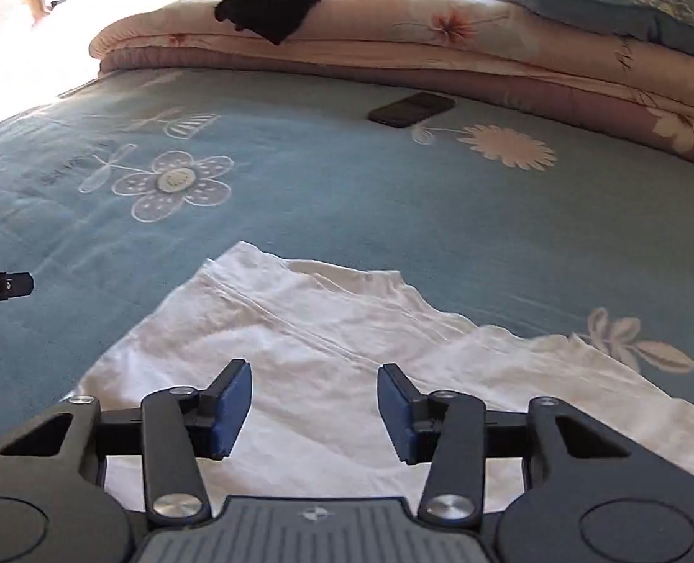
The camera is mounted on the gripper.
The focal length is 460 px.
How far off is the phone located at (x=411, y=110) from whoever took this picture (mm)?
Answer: 738
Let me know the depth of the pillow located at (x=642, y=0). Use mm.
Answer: 544
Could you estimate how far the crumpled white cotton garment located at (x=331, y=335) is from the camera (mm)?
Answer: 358
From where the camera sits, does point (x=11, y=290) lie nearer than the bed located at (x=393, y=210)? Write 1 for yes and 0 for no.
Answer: 1
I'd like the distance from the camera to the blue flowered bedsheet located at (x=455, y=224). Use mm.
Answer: 482
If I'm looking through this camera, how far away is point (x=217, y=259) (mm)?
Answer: 434
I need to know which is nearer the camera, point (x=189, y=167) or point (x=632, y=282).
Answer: point (x=632, y=282)
